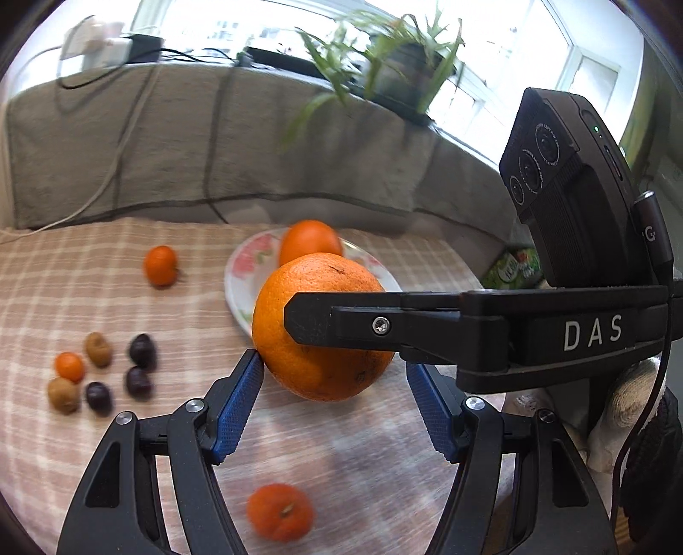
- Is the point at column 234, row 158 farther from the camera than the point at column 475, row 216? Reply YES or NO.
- NO
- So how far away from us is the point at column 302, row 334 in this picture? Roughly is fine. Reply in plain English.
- 4 in.
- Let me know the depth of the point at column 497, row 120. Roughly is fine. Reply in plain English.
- It's about 46 in away.
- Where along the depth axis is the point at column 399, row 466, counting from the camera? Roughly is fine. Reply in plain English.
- Approximately 7 in.
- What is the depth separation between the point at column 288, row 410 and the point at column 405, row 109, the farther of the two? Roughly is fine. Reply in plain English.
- 4 in behind.
